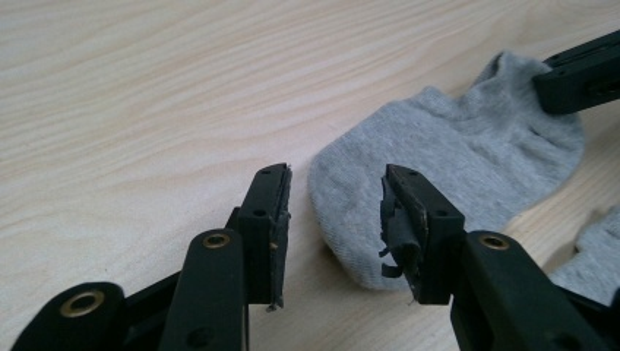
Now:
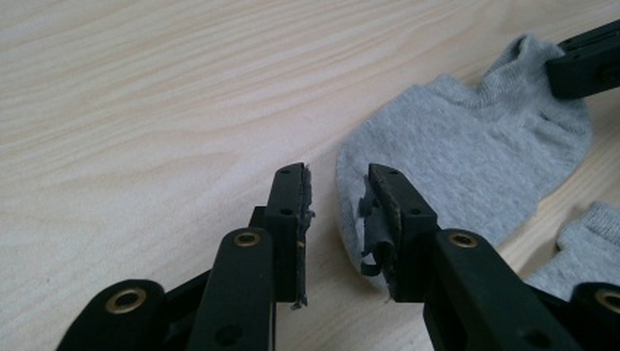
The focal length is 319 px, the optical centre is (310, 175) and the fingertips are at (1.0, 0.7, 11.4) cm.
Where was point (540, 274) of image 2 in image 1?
[558, 274]
